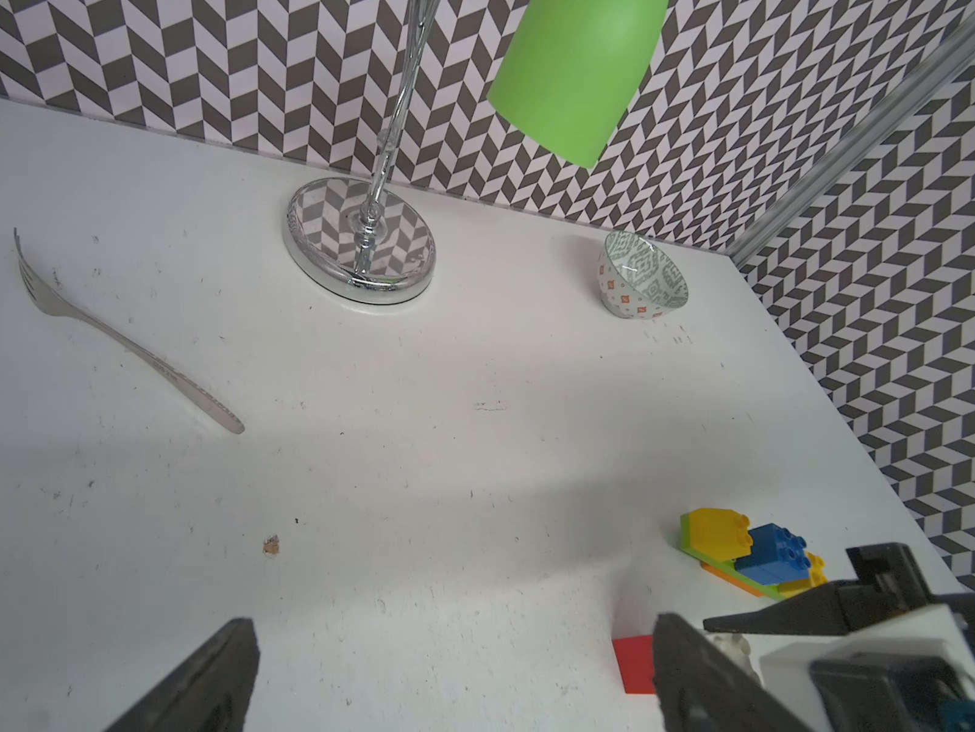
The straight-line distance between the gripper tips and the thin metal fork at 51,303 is 313 mm.
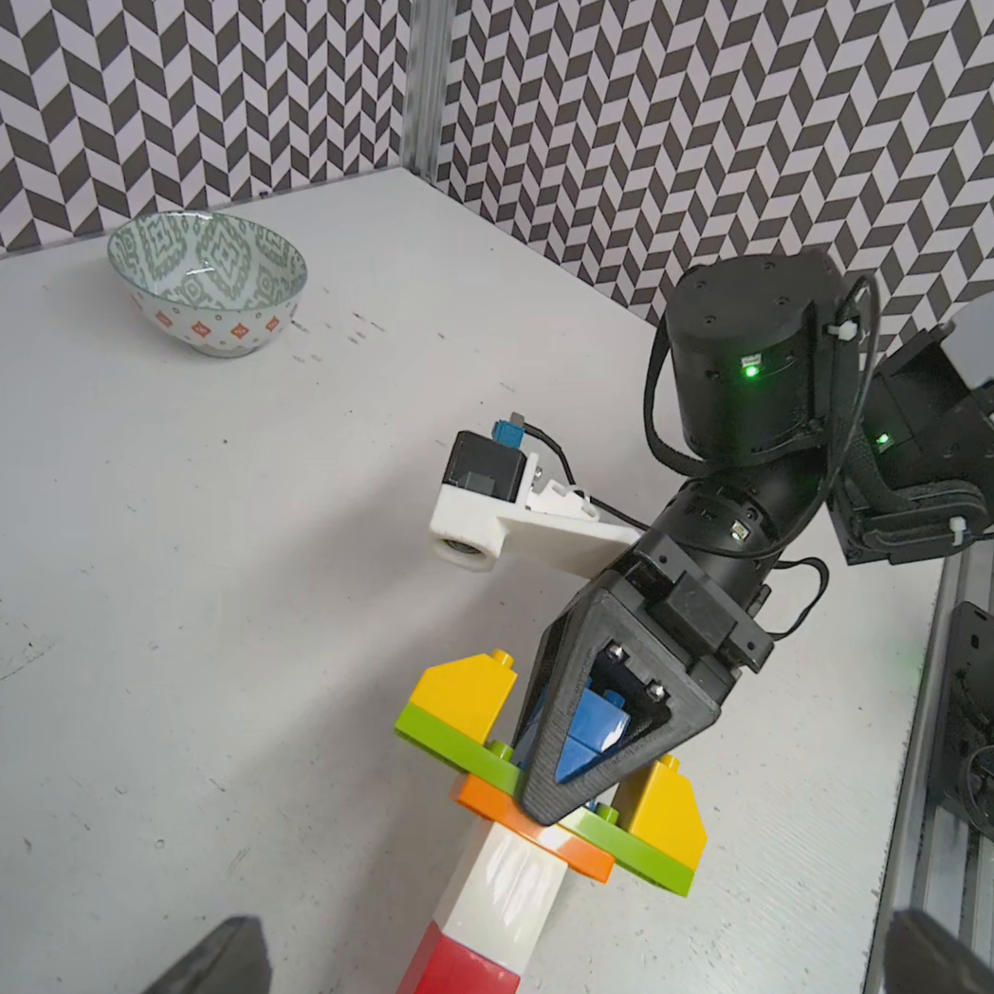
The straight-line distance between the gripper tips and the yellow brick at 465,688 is 142 mm.
